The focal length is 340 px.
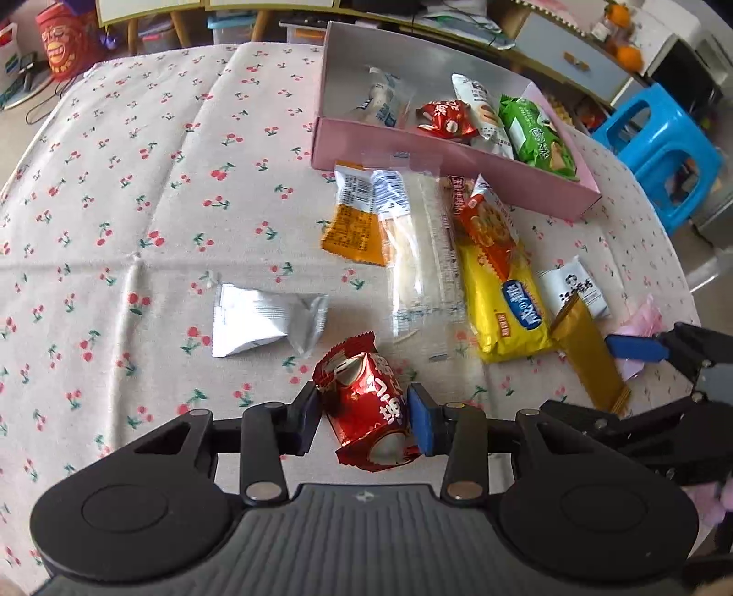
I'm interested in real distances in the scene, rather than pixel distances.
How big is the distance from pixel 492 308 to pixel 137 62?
1.470ft

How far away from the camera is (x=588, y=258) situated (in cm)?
26.2

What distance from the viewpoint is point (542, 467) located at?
0.063 meters

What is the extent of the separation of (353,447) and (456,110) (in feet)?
0.843

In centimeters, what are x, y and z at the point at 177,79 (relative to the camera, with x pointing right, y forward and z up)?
(-18.6, 24.3, 23.2)

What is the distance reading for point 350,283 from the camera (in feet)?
0.636

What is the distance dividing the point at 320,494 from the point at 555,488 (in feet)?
0.158

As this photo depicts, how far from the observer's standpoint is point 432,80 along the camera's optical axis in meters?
0.317

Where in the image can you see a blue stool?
[664, 151]

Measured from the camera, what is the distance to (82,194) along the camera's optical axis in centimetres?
17.8

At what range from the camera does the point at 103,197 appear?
0.593 feet

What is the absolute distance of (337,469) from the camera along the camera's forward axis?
0.502 ft

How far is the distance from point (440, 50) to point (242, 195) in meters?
0.279

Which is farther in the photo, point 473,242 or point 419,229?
point 473,242

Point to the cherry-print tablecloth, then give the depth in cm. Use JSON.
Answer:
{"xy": [138, 193], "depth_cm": 18.8}

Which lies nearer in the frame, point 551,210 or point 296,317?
point 296,317

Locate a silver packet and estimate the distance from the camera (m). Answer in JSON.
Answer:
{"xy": [266, 321], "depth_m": 0.160}

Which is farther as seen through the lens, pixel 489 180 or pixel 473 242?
pixel 489 180

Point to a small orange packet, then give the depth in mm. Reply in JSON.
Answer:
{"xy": [358, 220], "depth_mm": 199}

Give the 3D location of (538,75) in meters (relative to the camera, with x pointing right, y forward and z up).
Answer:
(0.714, 1.004, 0.960)

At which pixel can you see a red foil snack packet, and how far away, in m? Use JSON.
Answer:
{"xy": [367, 404], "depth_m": 0.135}

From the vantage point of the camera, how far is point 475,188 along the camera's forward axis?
0.678 feet
